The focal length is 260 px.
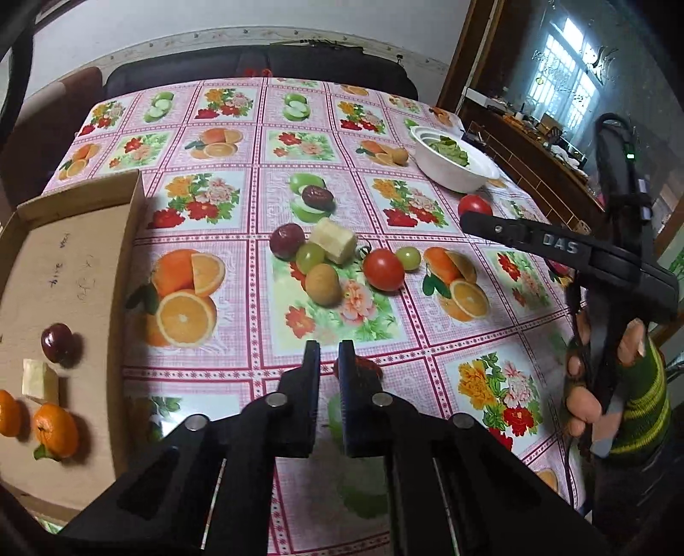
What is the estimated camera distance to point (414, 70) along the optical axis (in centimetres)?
122.4

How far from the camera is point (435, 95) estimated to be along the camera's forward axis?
1344 mm

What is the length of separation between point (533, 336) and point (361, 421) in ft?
0.83

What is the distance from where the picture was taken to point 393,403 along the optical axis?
0.236 ft

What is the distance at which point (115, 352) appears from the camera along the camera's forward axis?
118mm

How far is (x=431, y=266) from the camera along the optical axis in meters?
0.24

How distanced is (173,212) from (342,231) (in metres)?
0.17

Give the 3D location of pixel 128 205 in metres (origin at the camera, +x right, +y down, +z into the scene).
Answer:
(-0.215, -0.080, 0.214)

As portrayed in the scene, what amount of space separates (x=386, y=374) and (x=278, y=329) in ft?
0.27

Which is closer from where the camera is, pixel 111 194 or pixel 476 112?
pixel 111 194

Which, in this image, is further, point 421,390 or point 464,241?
point 464,241

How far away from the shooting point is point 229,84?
14.22 inches

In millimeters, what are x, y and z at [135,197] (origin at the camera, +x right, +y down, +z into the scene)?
(-175, -75, 183)

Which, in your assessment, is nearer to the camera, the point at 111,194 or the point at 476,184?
the point at 111,194

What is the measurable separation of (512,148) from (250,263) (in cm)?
121.3

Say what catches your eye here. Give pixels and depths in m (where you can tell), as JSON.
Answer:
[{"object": "cardboard box", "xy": [64, 274]}, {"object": "pale banana chunk", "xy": [334, 241], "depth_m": 0.204}, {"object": "red date", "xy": [318, 197], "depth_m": 0.252}, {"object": "kiwi", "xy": [323, 283], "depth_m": 0.184}]

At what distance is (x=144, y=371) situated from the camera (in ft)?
0.44

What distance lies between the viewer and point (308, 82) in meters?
0.42
